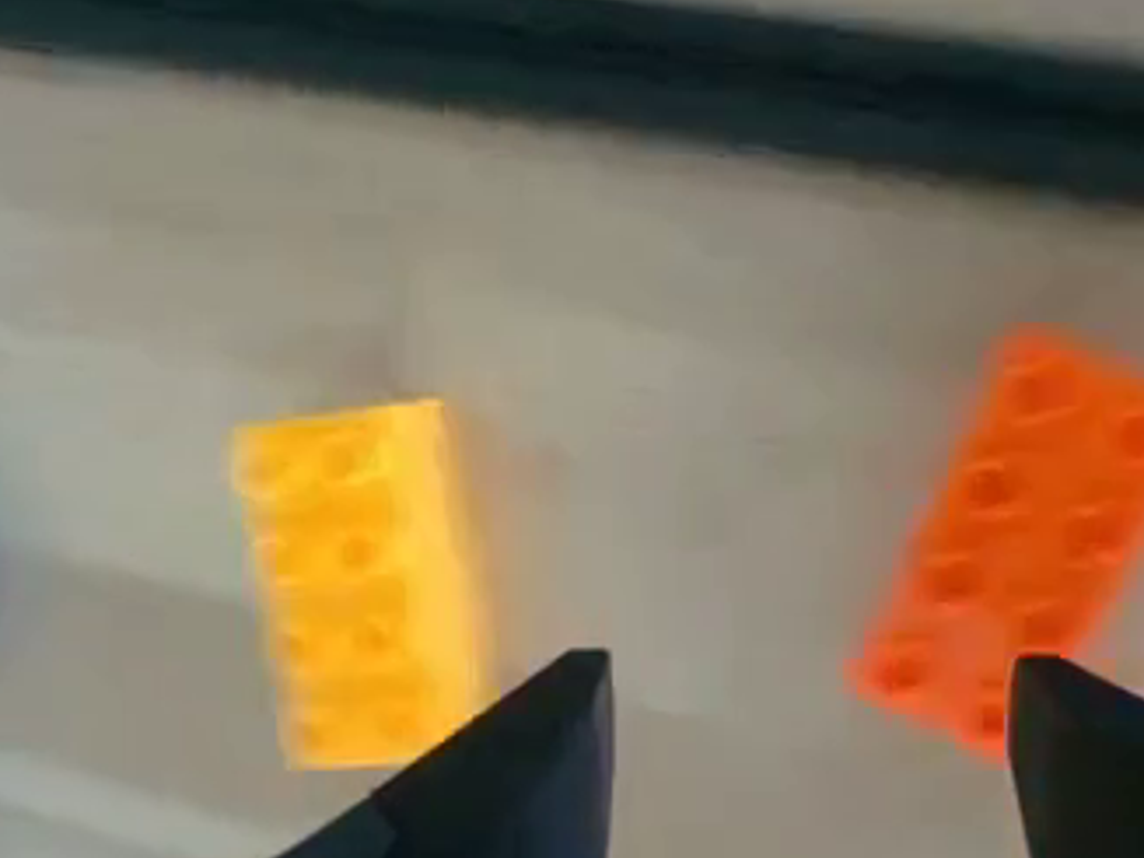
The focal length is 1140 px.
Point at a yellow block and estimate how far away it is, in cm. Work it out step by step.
Position in the image: (358, 579)
Endpoints: (259, 607), (480, 567)
Size in pixels = √((480 - 259)² + (607 - 567)²) = 225 px
Actual size ≈ 4.0 cm
Distance = focal length × actual size / size in pixels = 1140 × 4.0 / 225 = 20.3 cm
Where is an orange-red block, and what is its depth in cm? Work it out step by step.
Position in the image: (1030, 534)
Endpoints: (946, 730), (1112, 356)
Size in pixels = √((1112 - 946)² + (730 - 356)²) = 409 px
Actual size ≈ 6.3 cm
Distance = focal length × actual size / size in pixels = 1140 × 6.3 / 409 = 17.6 cm
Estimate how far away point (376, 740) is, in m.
0.206
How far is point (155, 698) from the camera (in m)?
0.239
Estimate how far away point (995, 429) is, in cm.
17.2
